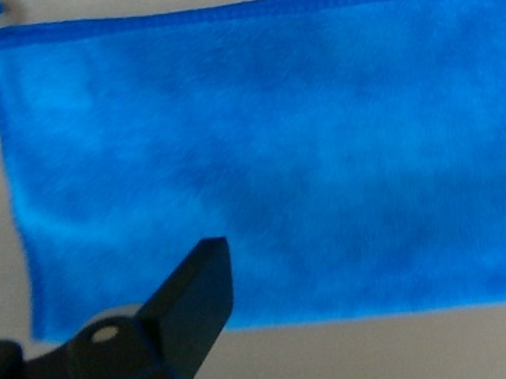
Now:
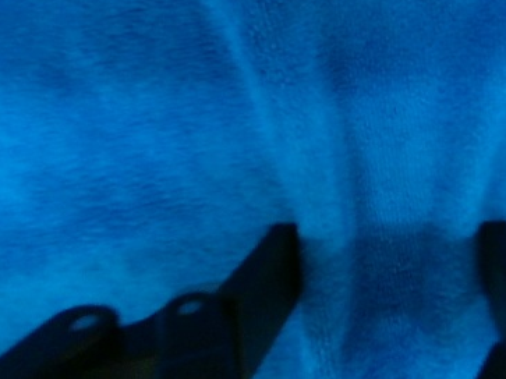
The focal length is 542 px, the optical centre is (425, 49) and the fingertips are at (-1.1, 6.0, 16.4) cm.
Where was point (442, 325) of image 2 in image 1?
[429, 237]
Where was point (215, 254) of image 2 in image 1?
[254, 199]
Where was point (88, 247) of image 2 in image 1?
[181, 191]
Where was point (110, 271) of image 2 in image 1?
[192, 206]
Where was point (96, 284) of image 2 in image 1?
[183, 214]
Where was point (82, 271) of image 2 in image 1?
[176, 205]
